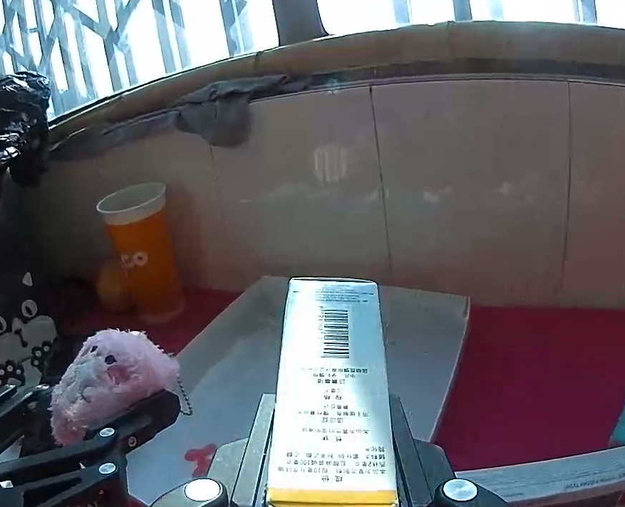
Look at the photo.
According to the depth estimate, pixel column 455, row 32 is 15.6 inches from the camera.
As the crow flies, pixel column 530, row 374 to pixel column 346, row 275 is 9.5 inches.
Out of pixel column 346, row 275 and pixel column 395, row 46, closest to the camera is pixel column 395, row 46.
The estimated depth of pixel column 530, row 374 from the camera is 14.1 inches.
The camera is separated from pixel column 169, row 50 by 27.0 inches.
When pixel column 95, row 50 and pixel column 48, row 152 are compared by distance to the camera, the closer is pixel column 48, row 152.
